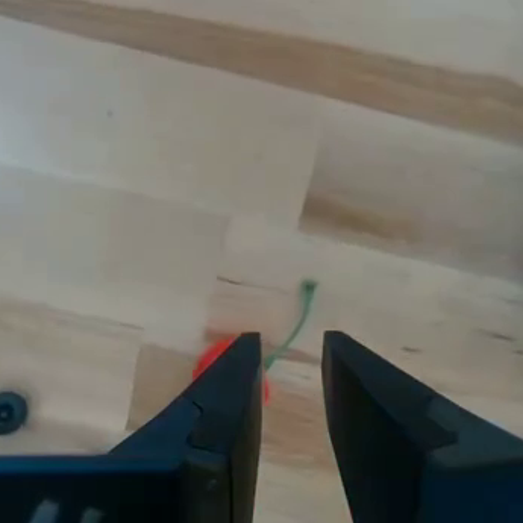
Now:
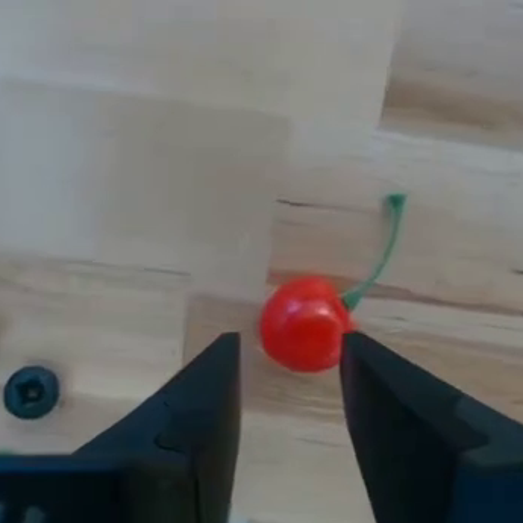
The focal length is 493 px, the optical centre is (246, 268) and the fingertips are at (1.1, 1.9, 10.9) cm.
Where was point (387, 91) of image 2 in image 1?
[305, 203]
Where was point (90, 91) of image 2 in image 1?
[75, 181]
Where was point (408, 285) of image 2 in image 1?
[314, 352]
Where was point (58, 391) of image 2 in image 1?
[26, 414]
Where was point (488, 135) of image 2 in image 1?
[384, 242]
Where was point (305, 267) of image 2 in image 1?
[234, 331]
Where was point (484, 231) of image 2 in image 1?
[378, 315]
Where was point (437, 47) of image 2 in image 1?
[345, 174]
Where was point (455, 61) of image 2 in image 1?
[359, 185]
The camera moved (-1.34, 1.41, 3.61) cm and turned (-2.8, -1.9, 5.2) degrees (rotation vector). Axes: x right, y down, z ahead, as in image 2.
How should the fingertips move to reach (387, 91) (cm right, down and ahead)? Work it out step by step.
Match in image 1: (305, 203)
Lens distortion: small
Without the rotation = (305, 203) rotated by (2.8, 1.9, -5.2) degrees = (315, 172)
Disparity in y = 172 - 91 = 81 px
Pixels from centre = 172 - 268 = -96 px
Depth = (focal length * move down - pixels from centre * move ahead) / disparity = (493 * 1.41 - (-96) * 3.61) / 81 = (695.13 - (-346.56)) / 81 = 1041.69 / 81 = 12.9 cm
Right of the camera = (x - centre x) * depth / focal length = (387 - 246) * 12.9 / 493 = 3.7 cm
Down from the camera = (y - centre y) * depth / focal length = (91 - 268) * 12.9 / 493 = -4.6 cm
Offset = (right, down, depth) - fingertips = (3.7, -4.6, 12.9) - (1.1, 1.9, 10.9) = (2.6, -6.5, 2.0) cm
If I closed now, would that point be between the fingertips? no
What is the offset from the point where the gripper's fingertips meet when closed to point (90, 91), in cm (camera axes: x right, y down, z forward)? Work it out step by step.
Match in image 1: (75, 181)
Lens distortion: small
Without the rotation = (75, 181) rotated by (2.8, 1.9, -5.2) degrees = (83, 172)
Disparity in y = 172 - 91 = 81 px
Pixels from centre = 172 - 268 = -96 px
Depth = (focal length * move down - pixels from centre * move ahead) / disparity = (493 * 1.41 - (-96) * 3.61) / 81 = (695.13 - (-346.56)) / 81 = 1041.69 / 81 = 12.9 cm
Right of the camera = (x - centre x) * depth / focal length = (90 - 246) * 12.9 / 493 = -4.1 cm
Down from the camera = (y - centre y) * depth / focal length = (91 - 268) * 12.9 / 493 = -4.6 cm
Offset = (right, down, depth) - fingertips = (-4.1, -4.6, 12.9) - (1.1, 1.9, 10.9) = (-5.2, -6.5, 2.0) cm
If I closed now, would that point be between the fingertips? no
